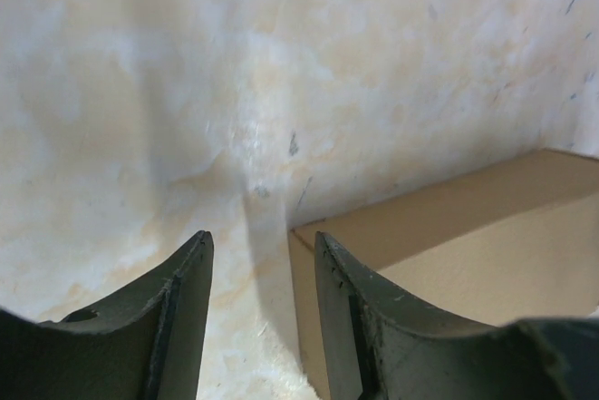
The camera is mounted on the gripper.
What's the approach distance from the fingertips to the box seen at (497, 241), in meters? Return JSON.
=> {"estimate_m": 0.015}
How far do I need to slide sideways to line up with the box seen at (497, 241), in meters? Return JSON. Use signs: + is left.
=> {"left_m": -0.107}
